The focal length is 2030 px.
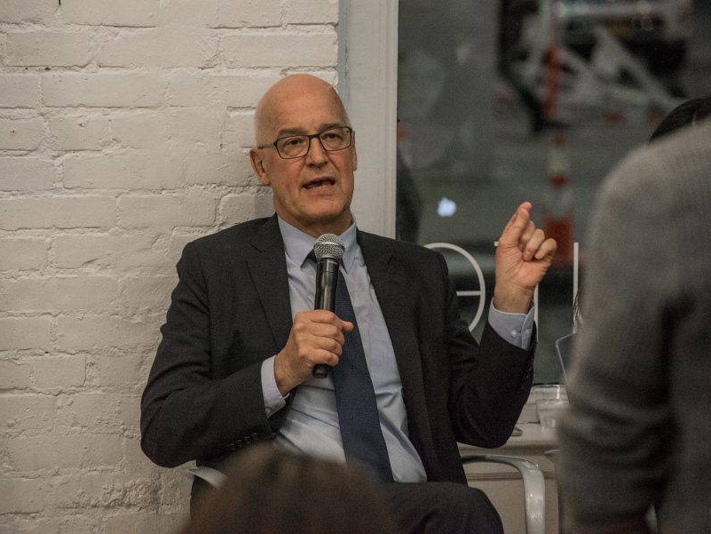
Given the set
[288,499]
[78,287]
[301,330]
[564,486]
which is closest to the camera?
[288,499]

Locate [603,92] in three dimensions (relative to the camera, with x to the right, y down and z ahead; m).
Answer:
(0.70, -0.49, 5.77)

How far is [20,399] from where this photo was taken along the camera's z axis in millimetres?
5107

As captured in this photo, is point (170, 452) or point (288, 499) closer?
point (288, 499)

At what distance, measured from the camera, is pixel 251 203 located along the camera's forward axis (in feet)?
17.1

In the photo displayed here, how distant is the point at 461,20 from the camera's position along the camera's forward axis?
5.66 meters

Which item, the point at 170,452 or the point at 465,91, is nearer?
the point at 170,452

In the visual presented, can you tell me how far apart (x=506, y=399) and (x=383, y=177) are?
1.24 meters

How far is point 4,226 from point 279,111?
77 centimetres

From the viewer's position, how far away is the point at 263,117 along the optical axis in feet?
16.0

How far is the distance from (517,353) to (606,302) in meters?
2.48

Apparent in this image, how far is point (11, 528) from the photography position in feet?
17.0

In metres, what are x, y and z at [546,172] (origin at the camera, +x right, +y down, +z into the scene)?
(0.54, -0.27, 5.78)

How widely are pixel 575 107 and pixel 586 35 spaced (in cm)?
21

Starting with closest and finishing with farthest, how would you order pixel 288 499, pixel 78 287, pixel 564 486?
pixel 288 499, pixel 564 486, pixel 78 287

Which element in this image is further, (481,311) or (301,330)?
(481,311)

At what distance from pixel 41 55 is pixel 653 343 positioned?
3.23m

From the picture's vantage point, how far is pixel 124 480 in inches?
206

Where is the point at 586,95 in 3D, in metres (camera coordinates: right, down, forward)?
(0.66, -0.49, 5.77)

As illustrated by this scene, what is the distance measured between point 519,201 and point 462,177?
0.18 meters

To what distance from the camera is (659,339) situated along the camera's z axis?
199cm

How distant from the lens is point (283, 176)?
15.8ft

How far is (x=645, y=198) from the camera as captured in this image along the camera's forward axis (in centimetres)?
194
